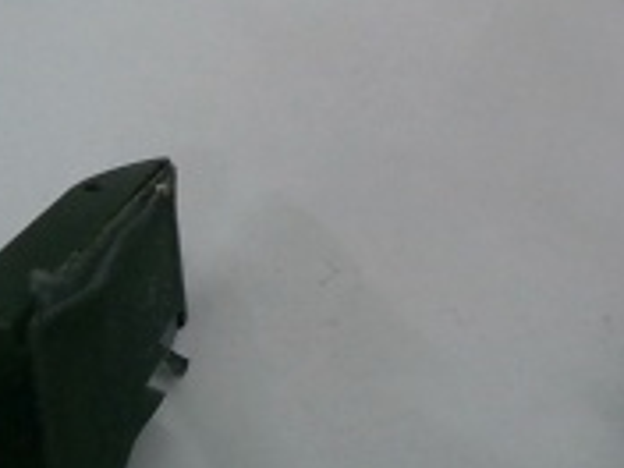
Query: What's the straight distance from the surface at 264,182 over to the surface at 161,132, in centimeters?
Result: 1.8 centimeters.
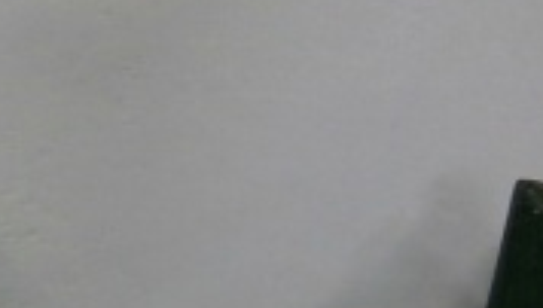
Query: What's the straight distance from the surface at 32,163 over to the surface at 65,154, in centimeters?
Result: 0.6 centimeters.
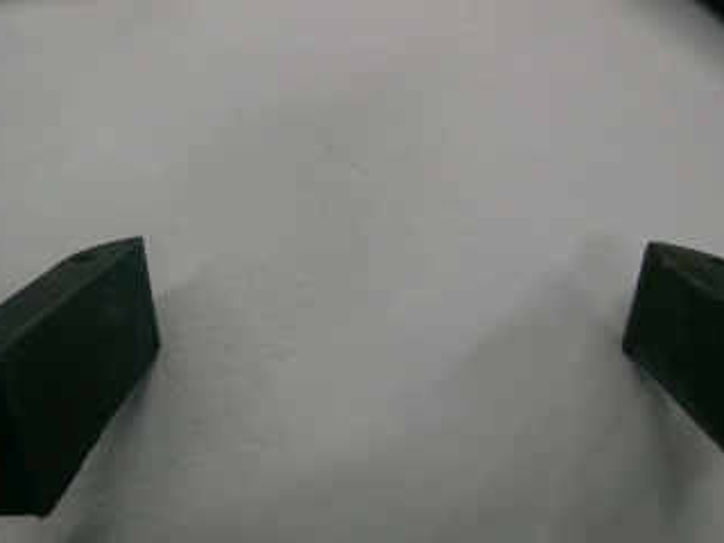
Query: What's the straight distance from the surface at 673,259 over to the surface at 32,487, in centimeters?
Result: 9.4 centimeters.
